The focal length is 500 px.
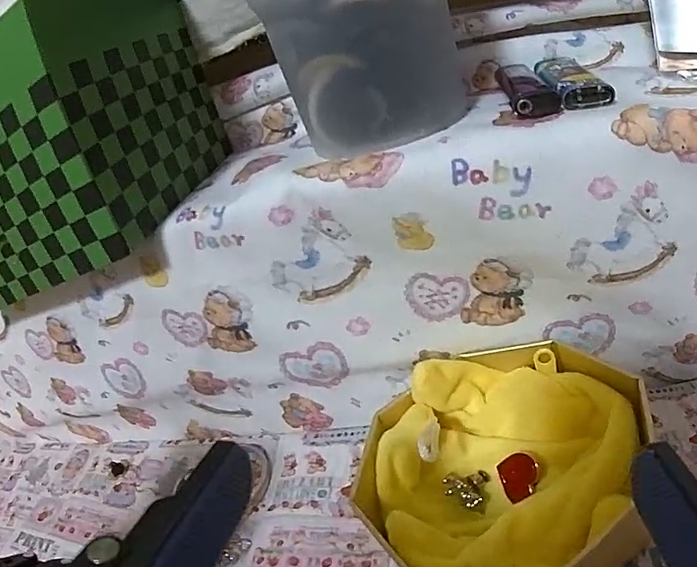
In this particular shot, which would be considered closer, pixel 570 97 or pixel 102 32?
pixel 570 97

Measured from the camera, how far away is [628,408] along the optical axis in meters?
0.17

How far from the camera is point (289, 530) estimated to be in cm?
22.2

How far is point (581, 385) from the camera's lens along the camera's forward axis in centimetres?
19.2

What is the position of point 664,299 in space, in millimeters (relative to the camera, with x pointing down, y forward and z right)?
(6, 183, 137)

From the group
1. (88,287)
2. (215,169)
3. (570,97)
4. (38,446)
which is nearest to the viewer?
(570,97)

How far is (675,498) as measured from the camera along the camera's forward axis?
0.07 meters

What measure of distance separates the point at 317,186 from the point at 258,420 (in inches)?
6.12

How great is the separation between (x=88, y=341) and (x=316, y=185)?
18.4cm

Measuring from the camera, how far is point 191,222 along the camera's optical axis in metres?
0.22

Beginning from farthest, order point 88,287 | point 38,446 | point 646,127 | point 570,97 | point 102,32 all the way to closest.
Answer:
1. point 38,446
2. point 88,287
3. point 102,32
4. point 570,97
5. point 646,127

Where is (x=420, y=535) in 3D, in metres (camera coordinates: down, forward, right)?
(0.091, 0.161, 0.023)

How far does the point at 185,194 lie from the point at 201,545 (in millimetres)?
209

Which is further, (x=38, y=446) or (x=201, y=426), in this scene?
(x=38, y=446)

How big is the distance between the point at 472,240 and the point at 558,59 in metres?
0.13

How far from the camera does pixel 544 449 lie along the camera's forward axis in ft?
0.61

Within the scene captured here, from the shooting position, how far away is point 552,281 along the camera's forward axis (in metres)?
0.20

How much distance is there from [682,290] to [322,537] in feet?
0.66

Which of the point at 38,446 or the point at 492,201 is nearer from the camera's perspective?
the point at 492,201

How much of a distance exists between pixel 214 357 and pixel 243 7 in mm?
202

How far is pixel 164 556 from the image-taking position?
7.0 cm

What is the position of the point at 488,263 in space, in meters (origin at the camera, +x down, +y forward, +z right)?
(-0.008, 0.200, 0.058)

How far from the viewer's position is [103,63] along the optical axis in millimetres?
199
